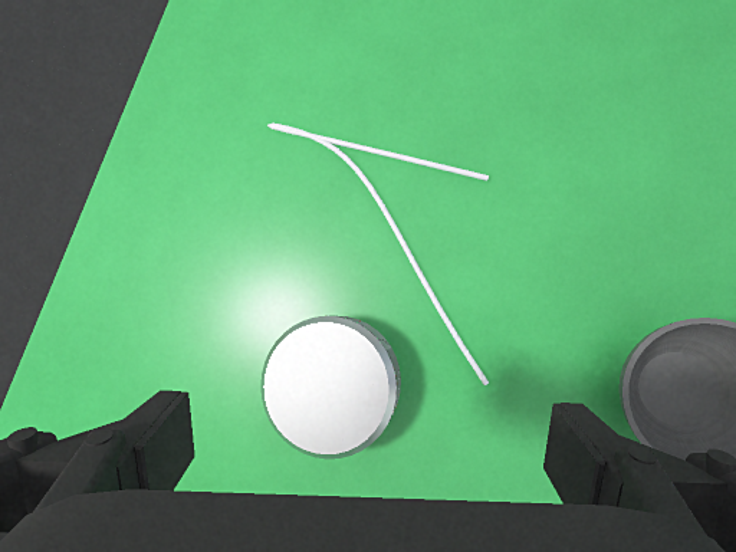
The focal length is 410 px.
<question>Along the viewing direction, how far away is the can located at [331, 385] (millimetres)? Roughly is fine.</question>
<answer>244 millimetres</answer>
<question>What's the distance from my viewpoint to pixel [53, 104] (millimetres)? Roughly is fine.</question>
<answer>1263 millimetres</answer>
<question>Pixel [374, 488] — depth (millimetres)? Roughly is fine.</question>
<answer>268 millimetres</answer>
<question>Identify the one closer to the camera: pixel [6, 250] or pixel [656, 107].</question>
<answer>Pixel [656, 107]</answer>
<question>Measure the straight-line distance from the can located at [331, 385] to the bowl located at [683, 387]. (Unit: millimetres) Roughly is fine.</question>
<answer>206 millimetres</answer>
